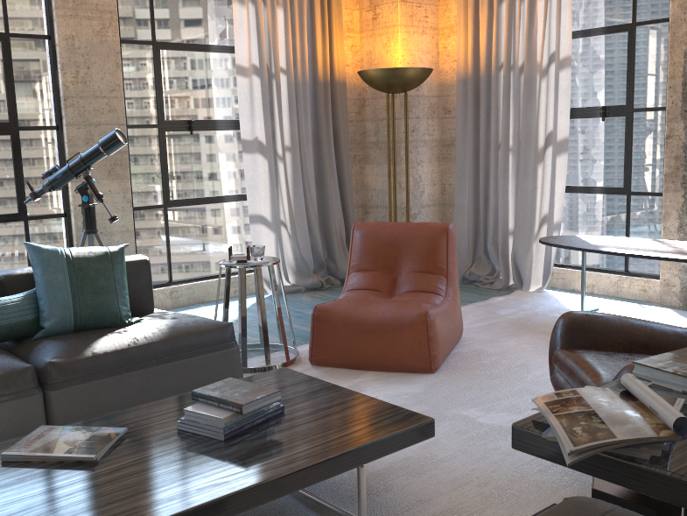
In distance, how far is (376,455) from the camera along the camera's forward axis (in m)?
2.56

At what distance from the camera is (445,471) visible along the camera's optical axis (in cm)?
302

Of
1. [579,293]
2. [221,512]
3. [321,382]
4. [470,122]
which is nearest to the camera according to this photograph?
[221,512]

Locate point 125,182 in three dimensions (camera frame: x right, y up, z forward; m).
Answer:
(-1.64, 0.57, 5.85)

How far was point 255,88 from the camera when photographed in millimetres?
6390

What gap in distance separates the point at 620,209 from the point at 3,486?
504 centimetres

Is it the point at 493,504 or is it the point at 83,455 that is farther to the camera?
the point at 493,504

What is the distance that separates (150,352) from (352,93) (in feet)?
13.5

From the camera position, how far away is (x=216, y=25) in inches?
249

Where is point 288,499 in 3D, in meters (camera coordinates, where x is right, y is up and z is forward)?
(-0.20, -0.88, 2.81)

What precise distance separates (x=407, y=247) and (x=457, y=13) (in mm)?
2913

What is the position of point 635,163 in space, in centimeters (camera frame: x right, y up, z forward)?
(222, 72, 592)

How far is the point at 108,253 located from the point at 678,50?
4117 mm

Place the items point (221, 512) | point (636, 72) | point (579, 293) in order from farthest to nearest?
point (579, 293), point (636, 72), point (221, 512)

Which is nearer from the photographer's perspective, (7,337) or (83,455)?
(83,455)

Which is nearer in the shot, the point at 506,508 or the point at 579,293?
the point at 506,508

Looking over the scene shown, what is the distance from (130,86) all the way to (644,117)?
3.87m

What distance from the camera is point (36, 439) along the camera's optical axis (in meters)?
2.59

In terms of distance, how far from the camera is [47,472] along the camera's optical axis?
2.38m

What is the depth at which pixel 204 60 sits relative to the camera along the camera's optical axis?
6.27m

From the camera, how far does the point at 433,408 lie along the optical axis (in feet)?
12.2

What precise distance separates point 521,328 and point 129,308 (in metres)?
2.54

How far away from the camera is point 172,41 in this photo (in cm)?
608
